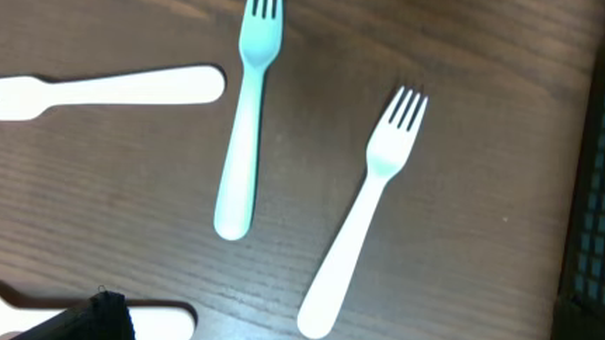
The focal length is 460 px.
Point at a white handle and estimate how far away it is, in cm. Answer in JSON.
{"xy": [326, 294], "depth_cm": 28.0}
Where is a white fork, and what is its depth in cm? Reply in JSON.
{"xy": [11, 99], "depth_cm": 27.6}
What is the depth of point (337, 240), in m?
0.282
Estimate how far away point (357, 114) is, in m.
0.287
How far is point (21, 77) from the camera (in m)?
0.276
